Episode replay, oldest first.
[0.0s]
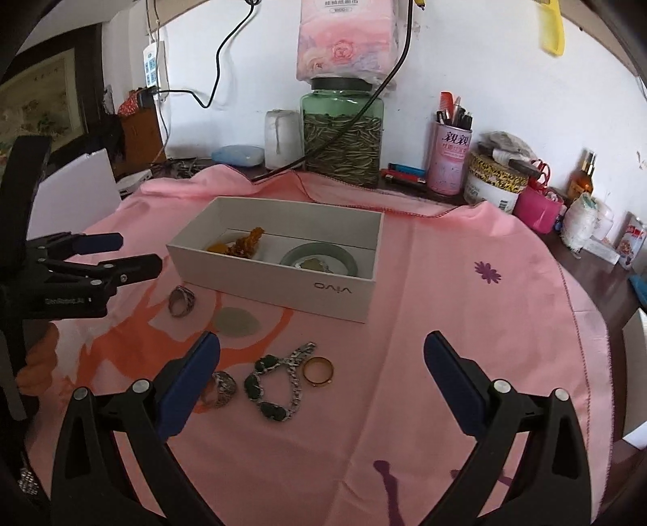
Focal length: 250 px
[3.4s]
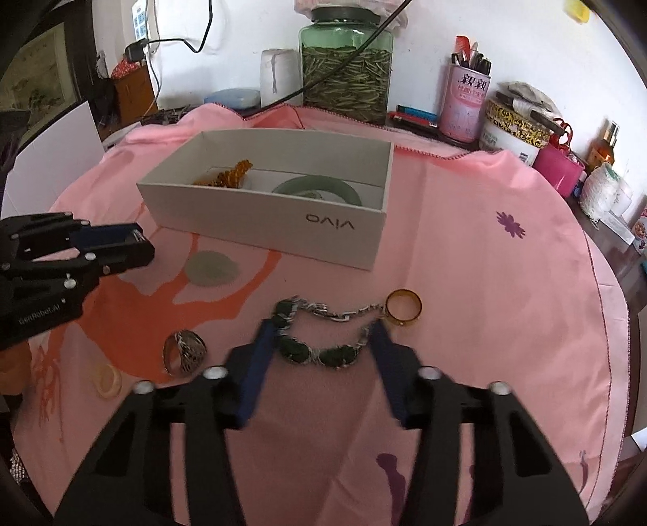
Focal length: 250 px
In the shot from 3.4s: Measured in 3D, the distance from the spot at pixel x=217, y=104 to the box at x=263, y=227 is 9.8 in.
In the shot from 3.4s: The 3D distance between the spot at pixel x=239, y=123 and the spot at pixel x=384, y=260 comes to 9.9 in.
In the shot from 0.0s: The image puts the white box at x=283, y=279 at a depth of 7.1 in.
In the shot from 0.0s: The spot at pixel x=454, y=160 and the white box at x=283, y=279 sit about 12.7 in from each other.
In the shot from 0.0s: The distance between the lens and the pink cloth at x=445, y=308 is 7.7 in.
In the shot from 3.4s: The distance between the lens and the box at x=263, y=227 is 5.8 in.
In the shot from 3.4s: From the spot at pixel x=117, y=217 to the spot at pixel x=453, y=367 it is 12.5 in.
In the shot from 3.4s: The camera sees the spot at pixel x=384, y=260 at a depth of 6.2 in.
